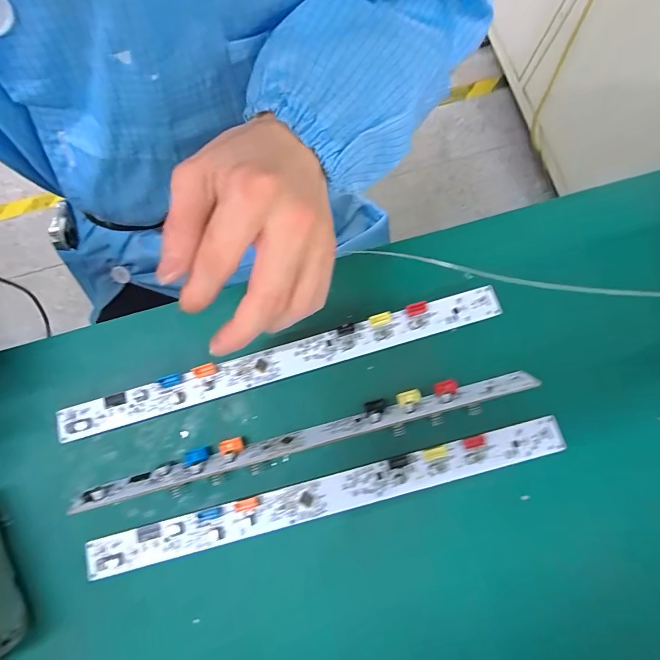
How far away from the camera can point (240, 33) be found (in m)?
0.233

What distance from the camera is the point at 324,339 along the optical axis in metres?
0.256

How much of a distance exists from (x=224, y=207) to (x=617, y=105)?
0.932 m

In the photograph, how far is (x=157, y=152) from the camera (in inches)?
10.31

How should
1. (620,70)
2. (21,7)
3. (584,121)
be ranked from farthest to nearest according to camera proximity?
1. (584,121)
2. (620,70)
3. (21,7)

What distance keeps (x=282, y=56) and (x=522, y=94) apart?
1.065 metres

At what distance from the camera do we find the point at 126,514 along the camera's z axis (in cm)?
24.4

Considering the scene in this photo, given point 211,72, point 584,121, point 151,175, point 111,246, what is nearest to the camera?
point 211,72

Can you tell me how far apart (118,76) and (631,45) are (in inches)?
35.87

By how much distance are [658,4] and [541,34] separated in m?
0.298

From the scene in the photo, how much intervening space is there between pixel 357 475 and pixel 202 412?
0.355ft

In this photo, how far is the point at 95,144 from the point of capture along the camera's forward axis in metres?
0.254

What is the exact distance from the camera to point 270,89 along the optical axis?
218 millimetres

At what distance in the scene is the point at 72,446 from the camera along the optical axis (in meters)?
0.255

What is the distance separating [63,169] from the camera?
0.920 feet

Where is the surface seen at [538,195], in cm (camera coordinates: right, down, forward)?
(56.8, -36.4, 106.3)

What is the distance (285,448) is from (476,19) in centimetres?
32.7

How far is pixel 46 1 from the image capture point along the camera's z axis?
0.597ft

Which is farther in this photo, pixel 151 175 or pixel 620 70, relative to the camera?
pixel 620 70

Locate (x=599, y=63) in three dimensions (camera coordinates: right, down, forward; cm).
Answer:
(53.6, -53.0, 77.7)

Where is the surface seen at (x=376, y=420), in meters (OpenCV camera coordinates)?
(0.029, 0.056, 0.243)

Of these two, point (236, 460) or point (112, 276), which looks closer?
point (236, 460)

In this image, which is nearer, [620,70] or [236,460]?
[236,460]
